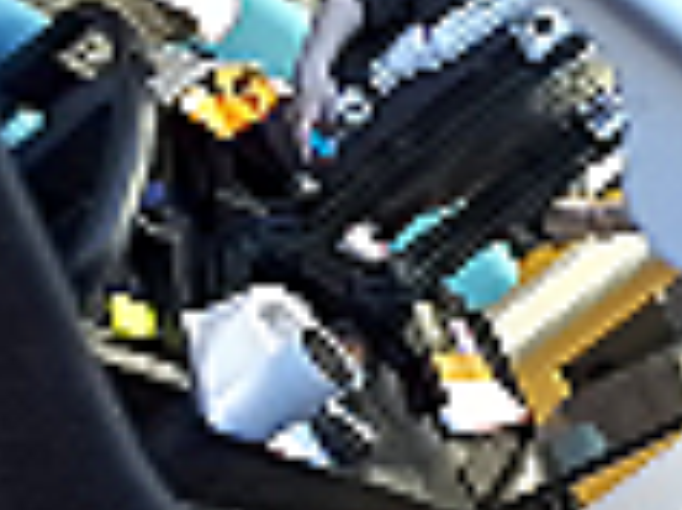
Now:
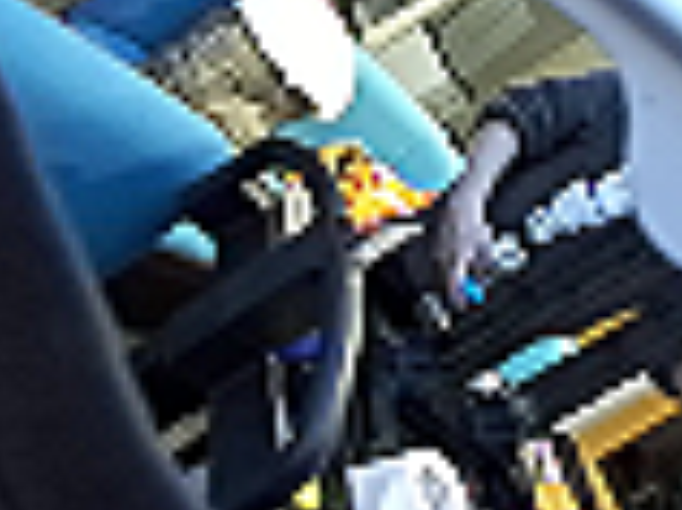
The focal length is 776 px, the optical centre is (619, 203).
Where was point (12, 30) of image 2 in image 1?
out of view
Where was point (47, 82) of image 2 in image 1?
out of view
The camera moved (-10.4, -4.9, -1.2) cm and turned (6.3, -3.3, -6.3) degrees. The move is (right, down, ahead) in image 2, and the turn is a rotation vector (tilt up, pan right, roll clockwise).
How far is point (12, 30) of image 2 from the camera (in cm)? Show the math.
Same point in image 1: out of view, so can't triangulate
Depth by eye: about 82.4 cm
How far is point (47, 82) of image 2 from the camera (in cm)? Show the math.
Same point in image 1: out of view, so can't triangulate
Depth by eye: about 86.0 cm
